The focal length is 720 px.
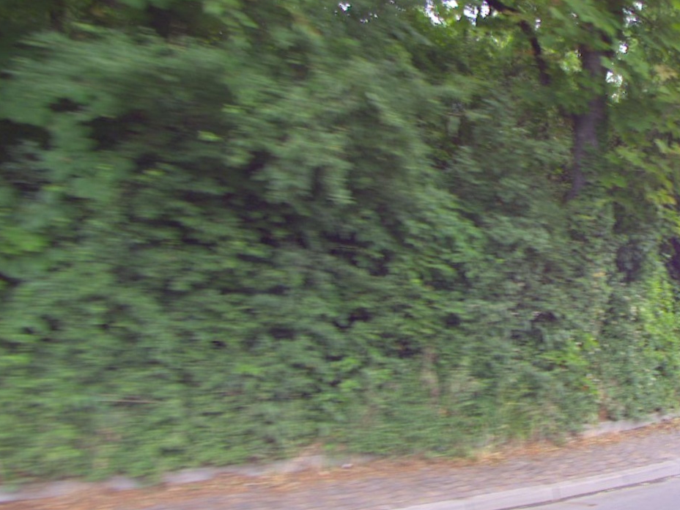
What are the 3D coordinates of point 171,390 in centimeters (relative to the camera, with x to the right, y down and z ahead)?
(-133, 104, 583)

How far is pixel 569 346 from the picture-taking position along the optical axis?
8.16 metres

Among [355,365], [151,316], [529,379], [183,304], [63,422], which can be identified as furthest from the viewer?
[529,379]

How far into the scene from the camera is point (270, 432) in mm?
6073

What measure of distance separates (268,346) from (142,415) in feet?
3.98

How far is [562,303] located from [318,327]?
3.24 metres

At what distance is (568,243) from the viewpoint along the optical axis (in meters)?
8.40

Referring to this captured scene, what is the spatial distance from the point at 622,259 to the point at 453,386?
3.54 m

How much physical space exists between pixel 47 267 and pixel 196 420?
5.26ft

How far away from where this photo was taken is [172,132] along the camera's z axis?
613 cm

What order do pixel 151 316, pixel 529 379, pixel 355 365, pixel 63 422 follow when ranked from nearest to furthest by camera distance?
pixel 63 422
pixel 151 316
pixel 355 365
pixel 529 379

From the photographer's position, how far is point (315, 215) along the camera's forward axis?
6.24 m

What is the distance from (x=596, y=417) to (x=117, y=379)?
5.41m

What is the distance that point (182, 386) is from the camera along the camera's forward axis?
20.1 ft

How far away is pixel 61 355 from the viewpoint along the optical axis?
5576 mm

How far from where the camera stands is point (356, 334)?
688 centimetres

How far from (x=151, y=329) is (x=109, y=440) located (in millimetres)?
863

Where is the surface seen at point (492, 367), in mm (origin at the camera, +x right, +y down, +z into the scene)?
(1596, 1134, 7388)

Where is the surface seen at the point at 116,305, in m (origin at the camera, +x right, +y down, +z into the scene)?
(-1.86, 0.42, 6.26)

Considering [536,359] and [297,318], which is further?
[536,359]

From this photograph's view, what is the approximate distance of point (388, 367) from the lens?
7038 mm

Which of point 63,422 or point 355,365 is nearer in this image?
point 63,422

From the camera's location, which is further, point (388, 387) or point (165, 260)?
point (388, 387)
